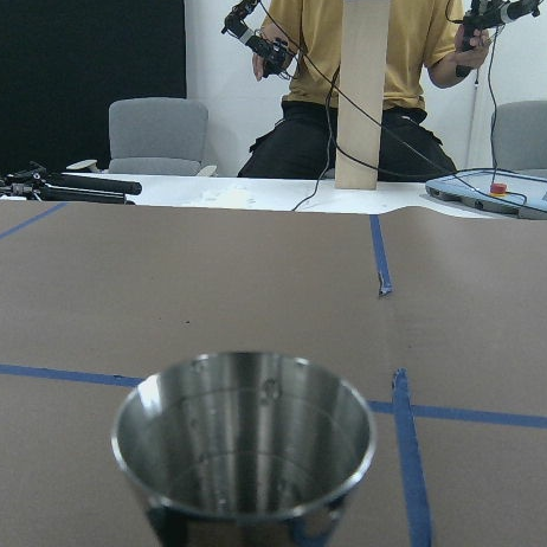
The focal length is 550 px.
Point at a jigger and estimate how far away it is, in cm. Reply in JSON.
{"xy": [243, 449], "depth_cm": 12.2}
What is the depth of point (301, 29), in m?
1.600
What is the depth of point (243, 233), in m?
0.602
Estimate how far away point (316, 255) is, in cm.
53.3
